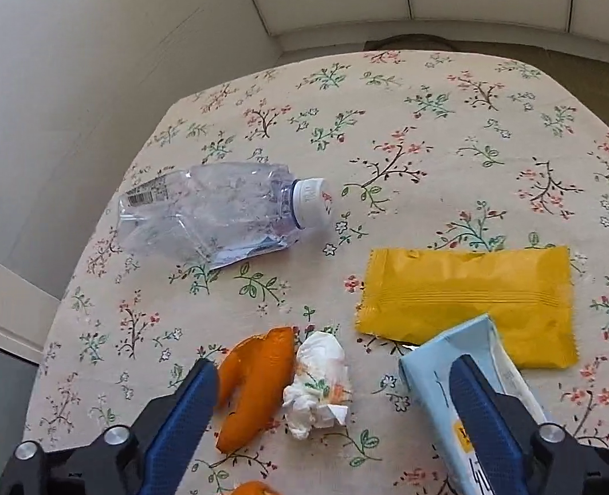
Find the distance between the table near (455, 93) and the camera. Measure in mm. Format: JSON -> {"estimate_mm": 273}
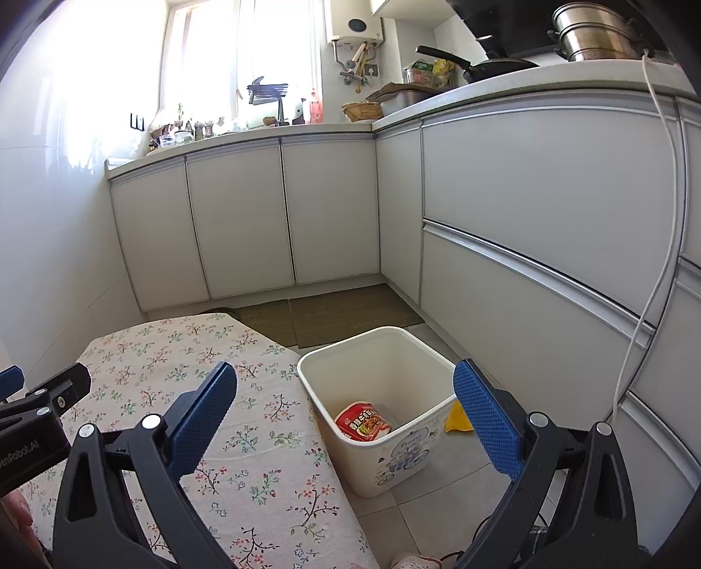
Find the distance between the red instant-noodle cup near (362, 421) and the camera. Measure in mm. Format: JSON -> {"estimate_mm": 484}
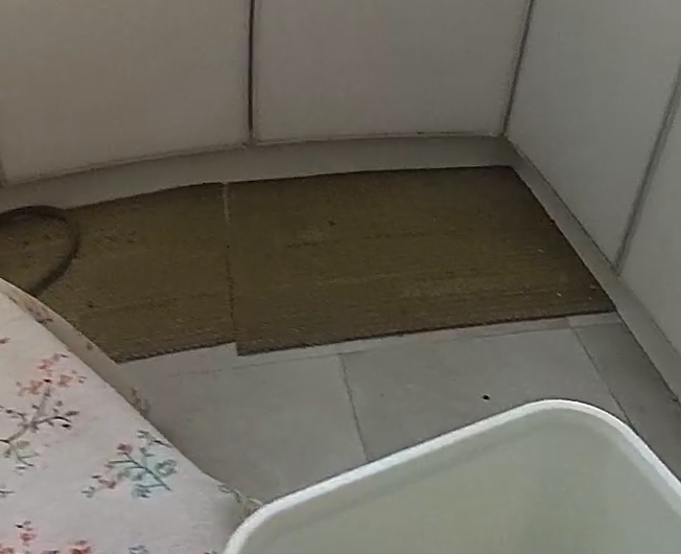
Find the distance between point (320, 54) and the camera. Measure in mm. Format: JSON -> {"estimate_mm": 913}
